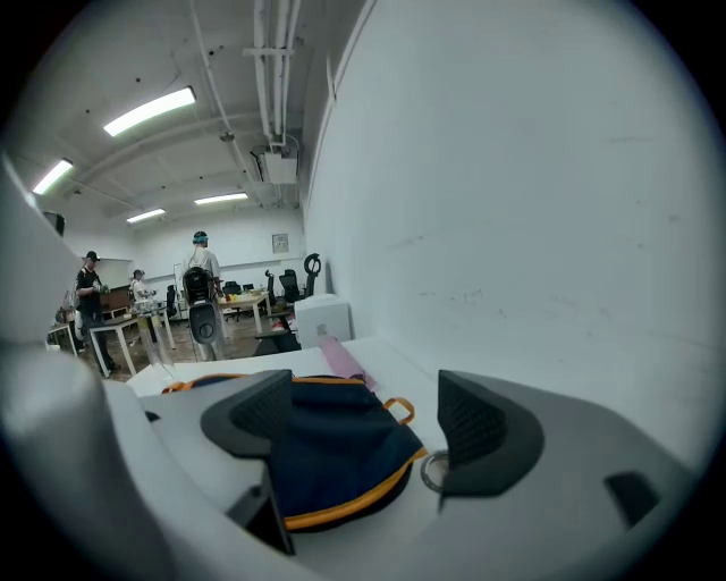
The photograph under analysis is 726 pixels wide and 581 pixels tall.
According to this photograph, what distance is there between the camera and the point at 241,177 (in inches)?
116.01

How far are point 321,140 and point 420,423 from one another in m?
1.798

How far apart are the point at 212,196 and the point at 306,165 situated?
2.203 meters

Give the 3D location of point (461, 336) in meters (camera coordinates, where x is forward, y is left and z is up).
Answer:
(0.268, -0.178, -0.091)

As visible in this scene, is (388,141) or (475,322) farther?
(388,141)

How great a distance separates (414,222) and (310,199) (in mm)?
2460

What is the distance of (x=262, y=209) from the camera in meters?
4.146

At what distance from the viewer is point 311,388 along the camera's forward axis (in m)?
0.229

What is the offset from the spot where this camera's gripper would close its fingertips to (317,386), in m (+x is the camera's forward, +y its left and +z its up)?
(0.128, 0.059, -0.103)

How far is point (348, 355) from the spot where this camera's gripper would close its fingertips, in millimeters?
341

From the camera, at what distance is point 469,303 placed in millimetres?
250

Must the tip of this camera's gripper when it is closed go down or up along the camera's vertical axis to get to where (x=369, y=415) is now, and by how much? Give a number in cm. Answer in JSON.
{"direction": "down", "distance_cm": 13.4}

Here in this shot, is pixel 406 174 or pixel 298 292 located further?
pixel 298 292

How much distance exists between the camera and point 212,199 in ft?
9.044

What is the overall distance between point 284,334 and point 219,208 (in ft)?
16.090

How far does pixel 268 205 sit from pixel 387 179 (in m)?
4.977

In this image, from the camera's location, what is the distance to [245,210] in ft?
13.022

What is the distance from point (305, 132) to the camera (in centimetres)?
195.8

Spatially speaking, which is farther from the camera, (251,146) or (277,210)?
(277,210)

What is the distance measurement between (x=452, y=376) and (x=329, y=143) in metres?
1.407

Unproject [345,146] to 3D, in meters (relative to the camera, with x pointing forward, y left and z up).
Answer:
(0.699, 0.073, 0.676)

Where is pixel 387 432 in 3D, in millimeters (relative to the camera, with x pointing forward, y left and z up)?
(180, -35, -194)

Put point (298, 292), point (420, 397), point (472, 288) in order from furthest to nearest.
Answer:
point (298, 292) → point (420, 397) → point (472, 288)

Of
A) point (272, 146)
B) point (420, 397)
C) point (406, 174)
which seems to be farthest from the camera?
point (272, 146)

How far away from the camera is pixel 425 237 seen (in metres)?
0.328

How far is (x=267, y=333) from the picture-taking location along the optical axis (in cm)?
107.4

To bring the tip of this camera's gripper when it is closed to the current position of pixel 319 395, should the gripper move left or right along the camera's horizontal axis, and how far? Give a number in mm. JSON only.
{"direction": "left", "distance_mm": 53}
